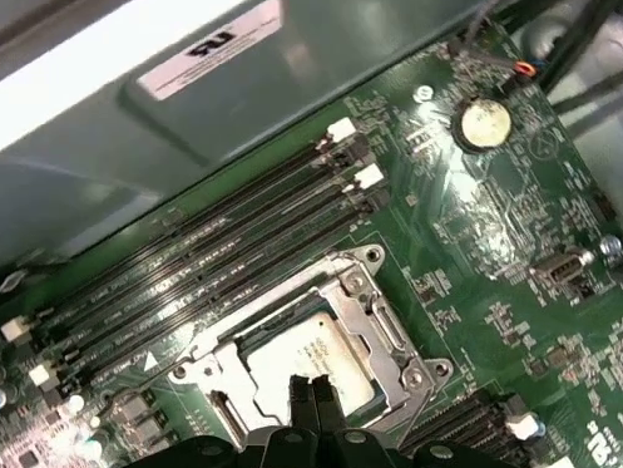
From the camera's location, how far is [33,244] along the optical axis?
0.169 m

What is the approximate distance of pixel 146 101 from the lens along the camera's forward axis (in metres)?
0.099

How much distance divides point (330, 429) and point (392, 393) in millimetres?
87

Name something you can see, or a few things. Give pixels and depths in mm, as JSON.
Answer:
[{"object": "socket", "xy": [302, 351], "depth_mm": 202}, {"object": "green board", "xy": [490, 250], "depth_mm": 213}]

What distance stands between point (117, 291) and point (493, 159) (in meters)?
0.168

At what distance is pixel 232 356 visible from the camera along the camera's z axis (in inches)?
7.92

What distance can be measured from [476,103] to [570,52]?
5.5 centimetres

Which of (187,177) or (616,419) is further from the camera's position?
(616,419)

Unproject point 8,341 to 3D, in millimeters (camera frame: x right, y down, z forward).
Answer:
(-129, 46, 204)

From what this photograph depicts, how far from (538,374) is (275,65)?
171 mm

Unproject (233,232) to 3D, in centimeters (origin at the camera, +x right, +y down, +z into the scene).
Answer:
(-3.2, -0.1, 20.6)

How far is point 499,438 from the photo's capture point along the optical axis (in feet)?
0.685

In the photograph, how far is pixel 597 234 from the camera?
21.6 cm

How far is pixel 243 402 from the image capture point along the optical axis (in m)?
0.203

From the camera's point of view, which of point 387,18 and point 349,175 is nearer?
point 387,18

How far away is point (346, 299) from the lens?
0.203 m

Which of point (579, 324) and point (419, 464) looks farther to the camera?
point (579, 324)

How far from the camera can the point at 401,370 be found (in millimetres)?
207
